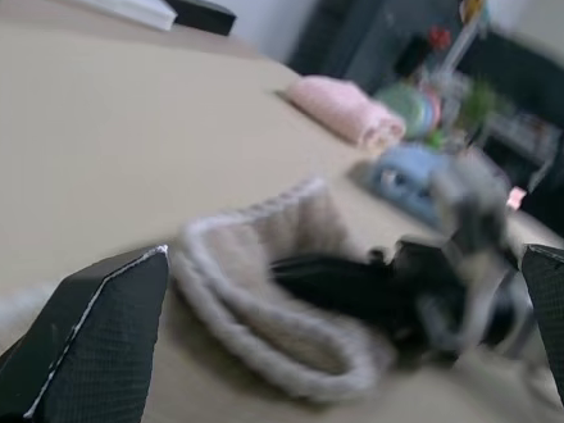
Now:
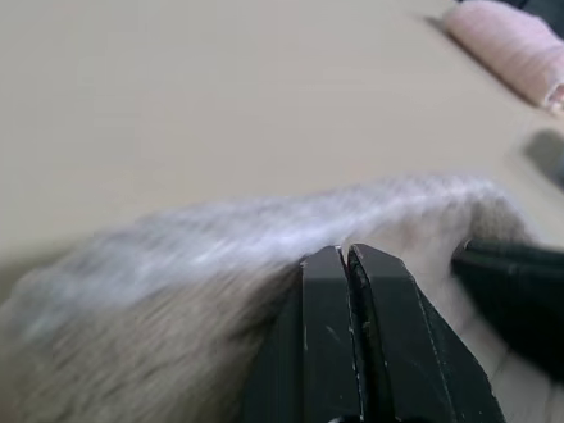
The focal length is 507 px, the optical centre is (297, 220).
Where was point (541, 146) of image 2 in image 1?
[358, 170]
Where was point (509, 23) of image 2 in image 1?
[329, 92]
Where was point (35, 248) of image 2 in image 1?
[131, 238]
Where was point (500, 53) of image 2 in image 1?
[326, 112]
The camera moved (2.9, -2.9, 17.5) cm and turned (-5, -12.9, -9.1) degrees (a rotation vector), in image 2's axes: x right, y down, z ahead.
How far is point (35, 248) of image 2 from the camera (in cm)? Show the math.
Match in image 1: (131, 238)
Lens distortion: small
Without the rotation = (131, 238) rotated by (5, 12.9, 9.1) degrees = (253, 177)
Shift in x = 253 - 35 = 218 px
Pixels from centre = 253 - 297 = -44 px
Depth = (focal length · move right - pixels from centre · move ahead) / shift = (507 · 2.9 - (-44) · 17.5) / 218 = (1470.3 - (-770)) / 218 = 2240.3 / 218 = 10.3 cm
